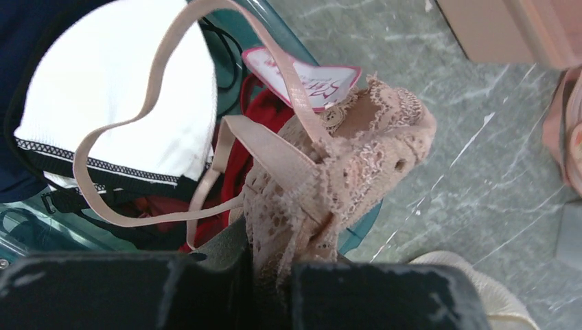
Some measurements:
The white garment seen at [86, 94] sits 20.0 cm from the camera.
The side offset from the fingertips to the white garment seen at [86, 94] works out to 13.4 cm to the left.
